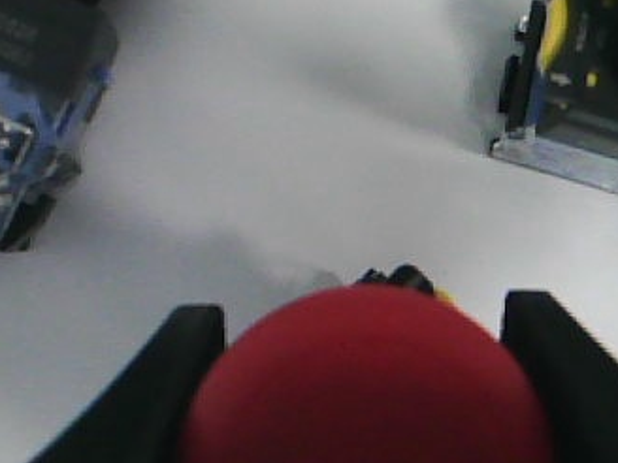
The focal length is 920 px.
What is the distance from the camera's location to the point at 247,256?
0.175 m

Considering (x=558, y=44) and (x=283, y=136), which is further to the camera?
(x=283, y=136)

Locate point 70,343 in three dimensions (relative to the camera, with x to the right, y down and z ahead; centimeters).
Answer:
(-4.1, 1.9, 17.1)

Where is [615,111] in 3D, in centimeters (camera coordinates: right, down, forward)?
(4.8, -1.8, 14.0)

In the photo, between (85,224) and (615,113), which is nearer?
(615,113)

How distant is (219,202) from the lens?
0.175 meters

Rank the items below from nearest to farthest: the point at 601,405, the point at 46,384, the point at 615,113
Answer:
the point at 601,405, the point at 615,113, the point at 46,384

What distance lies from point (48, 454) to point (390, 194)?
0.108 meters

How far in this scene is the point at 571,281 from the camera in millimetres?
183

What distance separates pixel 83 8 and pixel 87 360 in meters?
0.063

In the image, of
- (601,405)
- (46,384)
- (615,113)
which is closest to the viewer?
(601,405)

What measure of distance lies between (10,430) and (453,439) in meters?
0.105

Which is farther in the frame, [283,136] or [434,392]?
[283,136]

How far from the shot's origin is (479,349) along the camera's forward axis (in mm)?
90

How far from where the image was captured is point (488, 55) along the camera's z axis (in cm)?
18.4

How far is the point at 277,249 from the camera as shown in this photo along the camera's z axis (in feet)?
0.578

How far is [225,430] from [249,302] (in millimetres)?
88

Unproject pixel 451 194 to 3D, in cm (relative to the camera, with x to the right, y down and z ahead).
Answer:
(2.8, -0.7, 18.1)

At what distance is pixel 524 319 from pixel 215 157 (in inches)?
3.44

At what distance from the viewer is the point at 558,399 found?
8.9cm

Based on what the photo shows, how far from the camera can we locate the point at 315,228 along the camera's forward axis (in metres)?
0.177

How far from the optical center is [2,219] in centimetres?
14.2

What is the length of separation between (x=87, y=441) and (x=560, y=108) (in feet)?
0.301
